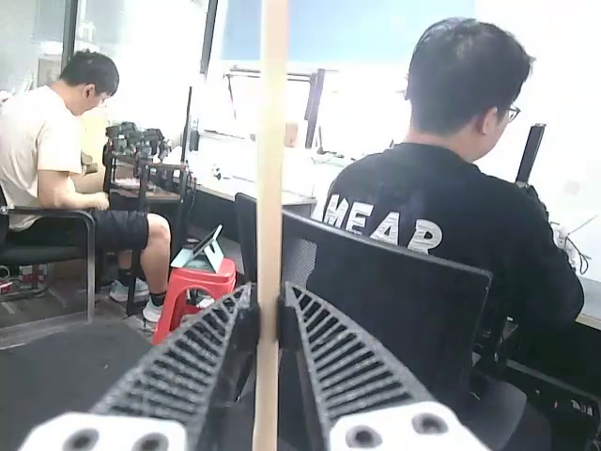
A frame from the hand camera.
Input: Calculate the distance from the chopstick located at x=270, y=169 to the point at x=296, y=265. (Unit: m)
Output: About 0.608 m apart.
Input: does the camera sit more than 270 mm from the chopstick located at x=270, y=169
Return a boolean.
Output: False
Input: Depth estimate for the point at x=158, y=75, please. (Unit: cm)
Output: Looks like 267.0 cm.
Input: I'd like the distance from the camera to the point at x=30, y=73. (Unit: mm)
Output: Somewhere near 2429 mm.
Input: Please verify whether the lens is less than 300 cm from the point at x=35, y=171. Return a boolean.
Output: True
